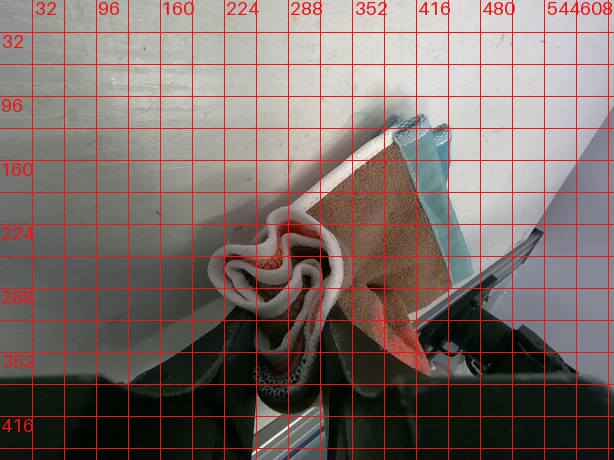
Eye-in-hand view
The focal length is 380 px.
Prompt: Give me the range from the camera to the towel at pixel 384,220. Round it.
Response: 0.17 meters

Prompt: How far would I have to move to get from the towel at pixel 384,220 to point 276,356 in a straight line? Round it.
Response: 0.08 meters

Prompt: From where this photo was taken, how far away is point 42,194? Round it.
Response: 0.08 meters

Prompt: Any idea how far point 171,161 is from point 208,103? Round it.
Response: 0.02 meters

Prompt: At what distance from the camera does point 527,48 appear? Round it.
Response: 0.22 meters

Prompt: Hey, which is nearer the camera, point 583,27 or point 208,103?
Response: point 208,103

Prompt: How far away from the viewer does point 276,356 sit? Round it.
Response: 0.12 meters

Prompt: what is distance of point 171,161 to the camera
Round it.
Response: 0.10 meters

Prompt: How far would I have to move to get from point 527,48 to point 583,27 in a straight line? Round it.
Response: 0.09 meters

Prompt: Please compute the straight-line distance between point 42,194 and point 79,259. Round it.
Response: 0.02 meters

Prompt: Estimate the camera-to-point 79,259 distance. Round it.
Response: 0.10 meters

